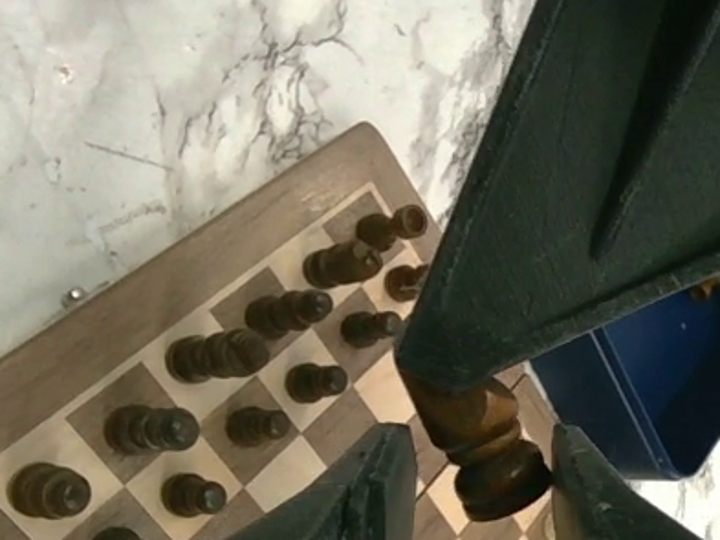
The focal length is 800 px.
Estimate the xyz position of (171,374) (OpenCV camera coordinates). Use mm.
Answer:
(-65, 37, 295)

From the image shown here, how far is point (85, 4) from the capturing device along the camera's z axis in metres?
0.33

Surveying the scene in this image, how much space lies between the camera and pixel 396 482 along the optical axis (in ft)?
0.38

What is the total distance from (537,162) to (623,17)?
0.081ft

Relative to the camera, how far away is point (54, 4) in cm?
32.3

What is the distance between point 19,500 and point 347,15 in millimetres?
255

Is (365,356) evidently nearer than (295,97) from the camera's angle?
Yes

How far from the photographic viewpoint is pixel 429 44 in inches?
16.63

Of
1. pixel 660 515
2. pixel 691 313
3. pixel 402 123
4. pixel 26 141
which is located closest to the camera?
pixel 660 515

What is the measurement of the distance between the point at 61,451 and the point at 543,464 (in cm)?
18.9

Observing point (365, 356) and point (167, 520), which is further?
point (365, 356)

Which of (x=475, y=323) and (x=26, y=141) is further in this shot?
(x=26, y=141)

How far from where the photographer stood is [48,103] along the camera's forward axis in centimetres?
31.5

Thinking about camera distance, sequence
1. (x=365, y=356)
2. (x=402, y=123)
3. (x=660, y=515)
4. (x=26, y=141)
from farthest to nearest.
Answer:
(x=402, y=123), (x=365, y=356), (x=26, y=141), (x=660, y=515)

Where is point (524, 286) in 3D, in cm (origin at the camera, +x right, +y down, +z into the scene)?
(2.6, 0.3, 12.5)

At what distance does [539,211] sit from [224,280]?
8.06 inches

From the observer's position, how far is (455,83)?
0.43 meters

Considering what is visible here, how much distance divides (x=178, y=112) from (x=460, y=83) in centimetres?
15.8

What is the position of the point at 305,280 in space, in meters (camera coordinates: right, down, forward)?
(-0.021, 0.005, 0.331)

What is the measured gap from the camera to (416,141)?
1.339 feet

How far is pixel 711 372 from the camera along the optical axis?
1.612 ft

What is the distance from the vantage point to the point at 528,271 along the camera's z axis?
12.5 centimetres

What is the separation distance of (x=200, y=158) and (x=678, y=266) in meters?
0.25
